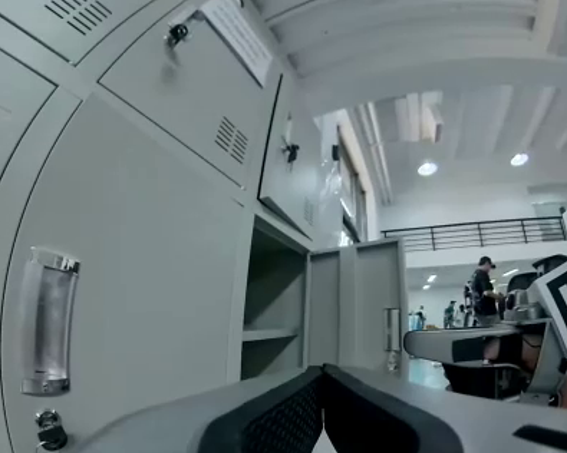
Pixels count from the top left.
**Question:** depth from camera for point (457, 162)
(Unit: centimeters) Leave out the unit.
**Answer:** 472.3

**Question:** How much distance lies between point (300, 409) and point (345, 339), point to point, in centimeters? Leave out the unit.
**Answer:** 41.1

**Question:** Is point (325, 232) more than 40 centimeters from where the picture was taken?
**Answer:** Yes

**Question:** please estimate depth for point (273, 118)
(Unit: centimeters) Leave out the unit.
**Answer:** 49.7

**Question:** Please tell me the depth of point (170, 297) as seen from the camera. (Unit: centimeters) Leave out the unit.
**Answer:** 22.4

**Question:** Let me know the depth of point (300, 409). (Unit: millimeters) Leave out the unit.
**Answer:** 71

